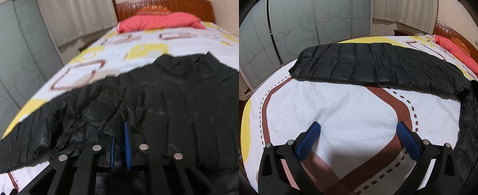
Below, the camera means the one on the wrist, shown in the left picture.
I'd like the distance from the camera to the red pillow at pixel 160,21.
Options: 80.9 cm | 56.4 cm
80.9 cm
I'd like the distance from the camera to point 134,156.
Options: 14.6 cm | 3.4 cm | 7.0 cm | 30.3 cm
7.0 cm
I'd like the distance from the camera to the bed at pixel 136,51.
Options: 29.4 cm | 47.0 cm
47.0 cm
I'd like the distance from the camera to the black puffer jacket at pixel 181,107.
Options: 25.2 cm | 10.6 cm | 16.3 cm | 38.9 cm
16.3 cm
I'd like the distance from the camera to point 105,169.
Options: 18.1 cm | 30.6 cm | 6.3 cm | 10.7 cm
6.3 cm
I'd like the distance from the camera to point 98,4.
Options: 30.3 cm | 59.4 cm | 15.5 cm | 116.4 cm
116.4 cm
